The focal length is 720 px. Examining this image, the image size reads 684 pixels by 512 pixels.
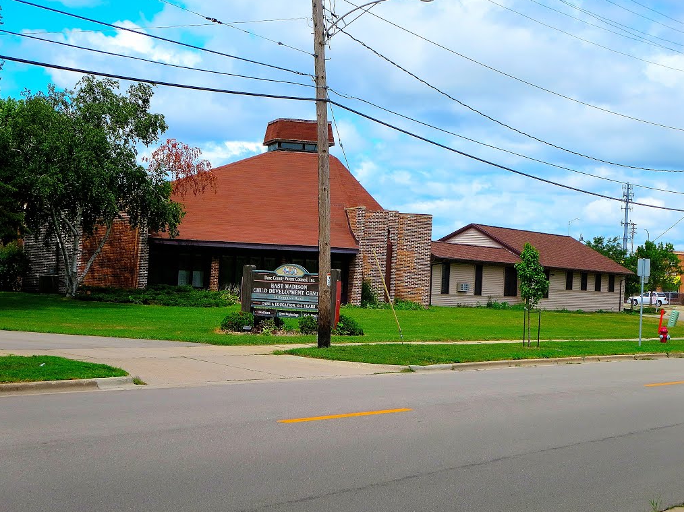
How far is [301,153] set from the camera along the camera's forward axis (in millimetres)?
45335

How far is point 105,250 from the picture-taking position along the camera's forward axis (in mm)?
36770

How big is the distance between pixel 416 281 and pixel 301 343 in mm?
21971

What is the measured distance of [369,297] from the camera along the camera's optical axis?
4010cm

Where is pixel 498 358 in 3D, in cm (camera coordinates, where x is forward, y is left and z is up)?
(1876, -404, -266)

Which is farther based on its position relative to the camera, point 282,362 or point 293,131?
point 293,131

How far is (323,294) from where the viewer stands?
18.4 meters

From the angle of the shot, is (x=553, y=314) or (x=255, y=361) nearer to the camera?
(x=255, y=361)

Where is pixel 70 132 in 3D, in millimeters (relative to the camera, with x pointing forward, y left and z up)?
(29048, 10893, 4966)

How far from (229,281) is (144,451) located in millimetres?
32661

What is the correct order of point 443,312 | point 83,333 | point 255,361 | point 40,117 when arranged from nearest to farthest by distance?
1. point 255,361
2. point 83,333
3. point 40,117
4. point 443,312

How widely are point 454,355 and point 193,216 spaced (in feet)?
79.4

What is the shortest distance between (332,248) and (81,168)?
14.0 m

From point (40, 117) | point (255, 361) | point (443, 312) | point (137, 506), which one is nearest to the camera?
point (137, 506)

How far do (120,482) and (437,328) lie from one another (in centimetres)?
2268

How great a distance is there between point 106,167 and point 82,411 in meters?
21.9

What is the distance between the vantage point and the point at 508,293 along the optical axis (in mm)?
50294

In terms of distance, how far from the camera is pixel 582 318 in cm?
4299

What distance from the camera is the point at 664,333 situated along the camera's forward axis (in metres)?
28.0

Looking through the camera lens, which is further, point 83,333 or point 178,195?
point 178,195

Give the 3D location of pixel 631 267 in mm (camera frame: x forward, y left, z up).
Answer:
(63681, -25401, -1038)

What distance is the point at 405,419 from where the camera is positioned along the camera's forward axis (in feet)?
31.5

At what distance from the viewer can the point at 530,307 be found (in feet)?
72.6
